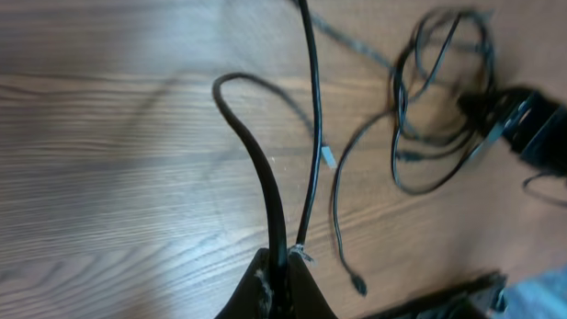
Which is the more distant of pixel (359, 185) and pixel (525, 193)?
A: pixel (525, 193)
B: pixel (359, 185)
A

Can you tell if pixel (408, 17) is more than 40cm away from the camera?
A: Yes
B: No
B

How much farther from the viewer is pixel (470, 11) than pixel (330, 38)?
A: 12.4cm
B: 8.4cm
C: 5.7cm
C

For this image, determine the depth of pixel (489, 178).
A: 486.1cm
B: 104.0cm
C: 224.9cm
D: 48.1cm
D

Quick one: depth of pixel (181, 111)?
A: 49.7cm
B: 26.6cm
B

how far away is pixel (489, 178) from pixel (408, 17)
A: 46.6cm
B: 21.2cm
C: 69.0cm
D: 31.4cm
D

